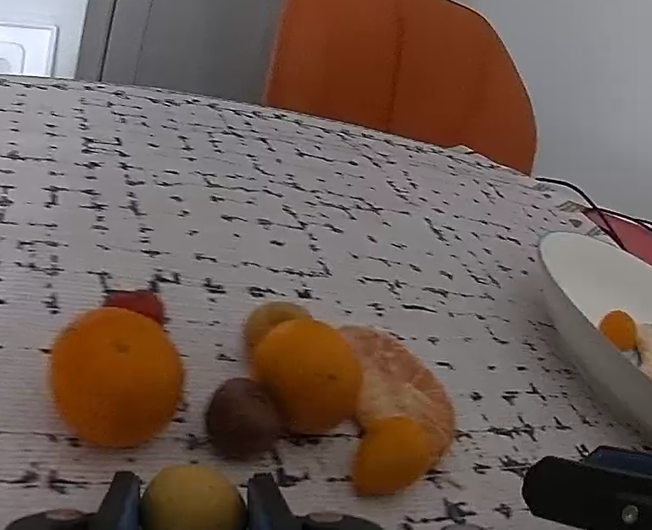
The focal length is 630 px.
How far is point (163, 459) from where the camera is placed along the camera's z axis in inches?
7.19

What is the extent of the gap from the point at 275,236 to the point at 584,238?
0.227m

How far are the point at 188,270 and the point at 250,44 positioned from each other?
1.567m

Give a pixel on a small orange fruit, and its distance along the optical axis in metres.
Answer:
(391,456), 0.197 metres

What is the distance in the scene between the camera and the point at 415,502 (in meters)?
0.205

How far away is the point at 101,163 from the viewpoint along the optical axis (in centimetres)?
34.7

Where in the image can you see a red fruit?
(136, 305)

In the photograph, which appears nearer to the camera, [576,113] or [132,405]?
[132,405]

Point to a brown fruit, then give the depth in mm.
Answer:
(242, 418), 187 mm

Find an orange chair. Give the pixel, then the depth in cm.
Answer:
(399,53), 88.7 cm

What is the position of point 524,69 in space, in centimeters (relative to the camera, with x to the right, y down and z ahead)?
(47.0, -45.3, 136.5)

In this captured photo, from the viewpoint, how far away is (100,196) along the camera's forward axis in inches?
12.05

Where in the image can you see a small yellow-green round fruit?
(193,524)

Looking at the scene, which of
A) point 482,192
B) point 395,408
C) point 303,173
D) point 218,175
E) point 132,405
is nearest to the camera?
point 132,405

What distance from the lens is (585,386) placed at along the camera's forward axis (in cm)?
32.4

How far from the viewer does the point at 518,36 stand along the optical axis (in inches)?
54.29

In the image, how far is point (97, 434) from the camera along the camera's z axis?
0.167 m

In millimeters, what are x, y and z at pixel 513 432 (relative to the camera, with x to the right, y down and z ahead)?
(84, 70, 262)

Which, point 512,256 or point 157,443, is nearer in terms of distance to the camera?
point 157,443

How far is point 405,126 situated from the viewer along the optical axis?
91.8 cm

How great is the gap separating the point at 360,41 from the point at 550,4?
0.719m

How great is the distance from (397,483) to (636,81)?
1147 mm
